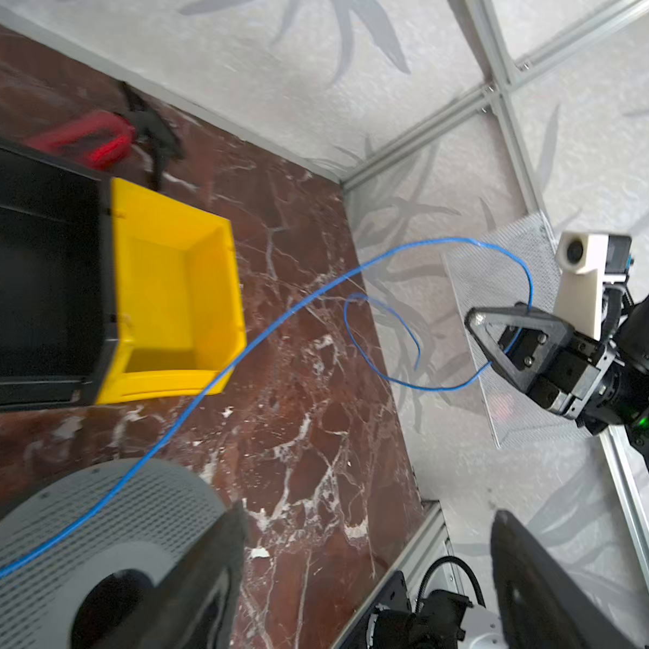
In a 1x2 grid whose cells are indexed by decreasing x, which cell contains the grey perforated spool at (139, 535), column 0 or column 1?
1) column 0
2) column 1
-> 2
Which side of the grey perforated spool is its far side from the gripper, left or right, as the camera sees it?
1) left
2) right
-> 1
